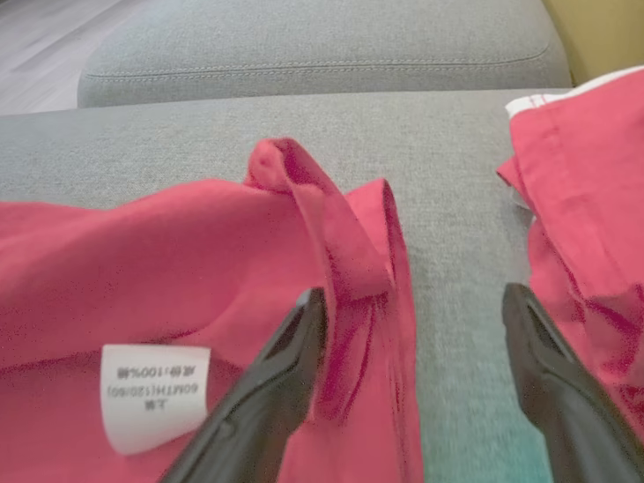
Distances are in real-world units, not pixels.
Between the point at (418, 103) and the point at (355, 391), the distance is 8.3 inches.
From the lens, the point at (563, 29) is about 20.6 inches away.
The camera is separated from the point at (355, 391) by 4.7 inches.
The distance from the camera to the point at (302, 401) is 3.4 inches.
The camera sees the point at (33, 156) at a depth of 10.8 inches.
Seen from the camera, the point at (418, 103) lies at a depth of 10.9 inches.
Between the point at (441, 187) and the point at (298, 368), the greater distance from the camera belongs to the point at (441, 187).
